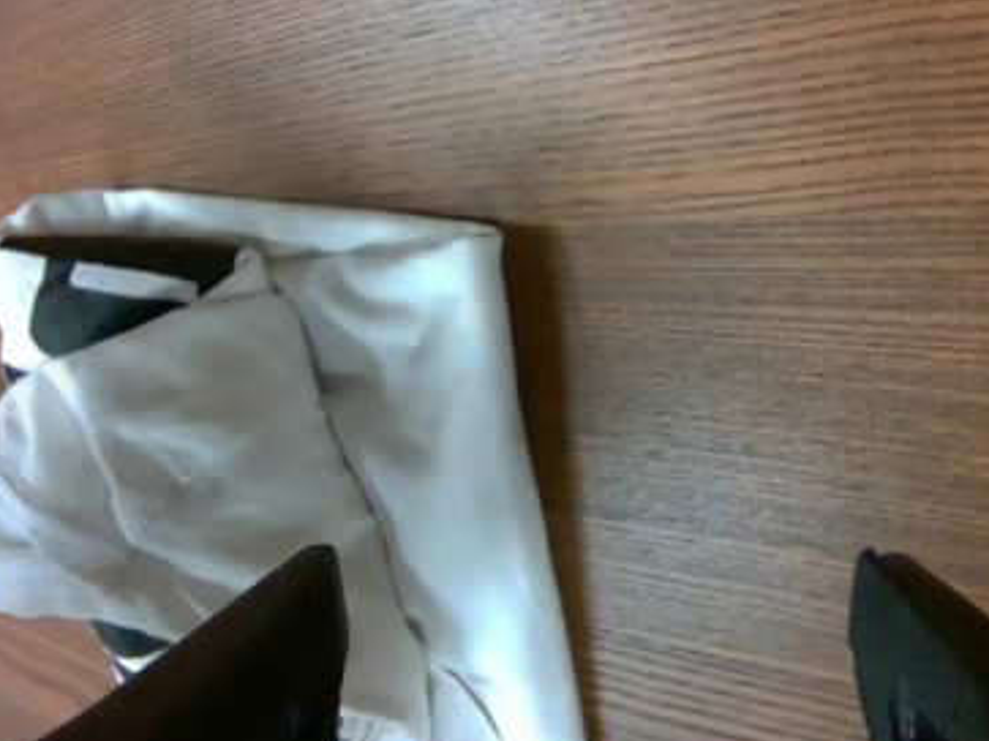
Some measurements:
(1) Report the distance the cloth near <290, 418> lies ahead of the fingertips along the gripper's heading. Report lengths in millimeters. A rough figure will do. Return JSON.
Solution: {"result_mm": 132}
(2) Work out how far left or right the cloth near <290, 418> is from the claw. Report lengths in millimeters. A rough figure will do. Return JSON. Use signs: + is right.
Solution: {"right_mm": -91}
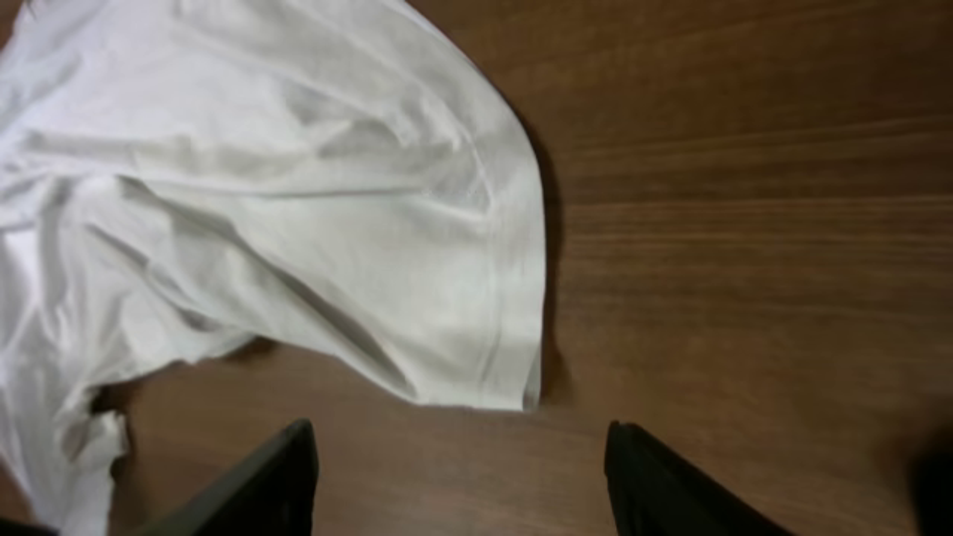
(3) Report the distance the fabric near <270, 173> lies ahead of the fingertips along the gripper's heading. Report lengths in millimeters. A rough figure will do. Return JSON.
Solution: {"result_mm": 217}
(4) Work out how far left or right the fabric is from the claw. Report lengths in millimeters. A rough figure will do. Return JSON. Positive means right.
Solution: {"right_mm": -124}
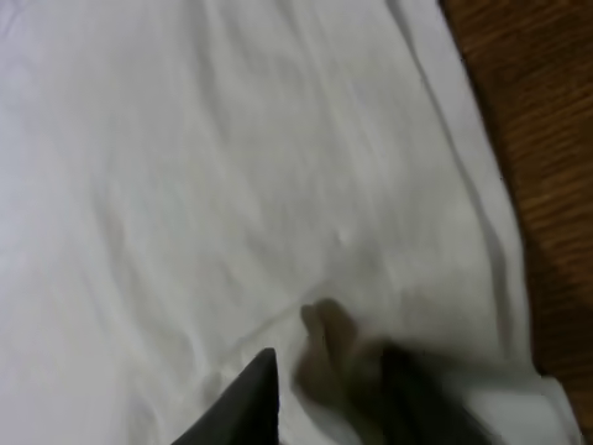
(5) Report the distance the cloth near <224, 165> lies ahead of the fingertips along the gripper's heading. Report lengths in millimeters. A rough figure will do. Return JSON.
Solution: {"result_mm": 51}
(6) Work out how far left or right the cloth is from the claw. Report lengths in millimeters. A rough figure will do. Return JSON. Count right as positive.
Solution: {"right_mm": -37}
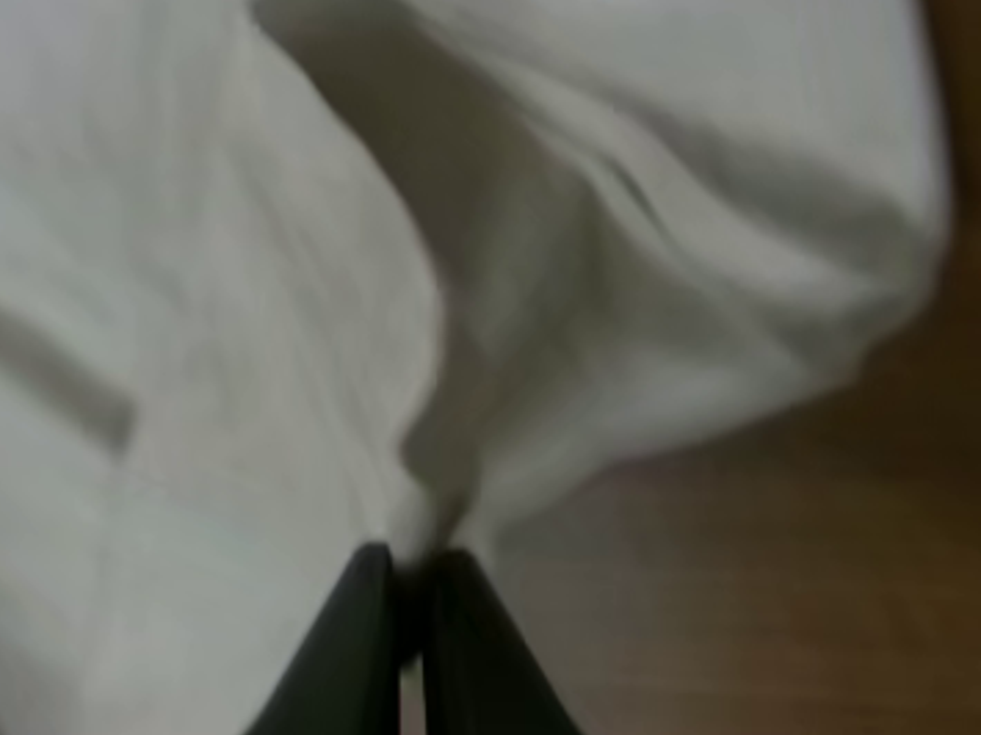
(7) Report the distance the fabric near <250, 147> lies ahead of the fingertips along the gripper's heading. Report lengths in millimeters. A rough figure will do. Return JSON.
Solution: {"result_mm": 79}
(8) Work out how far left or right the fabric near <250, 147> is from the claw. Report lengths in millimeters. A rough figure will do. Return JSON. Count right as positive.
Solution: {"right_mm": -32}
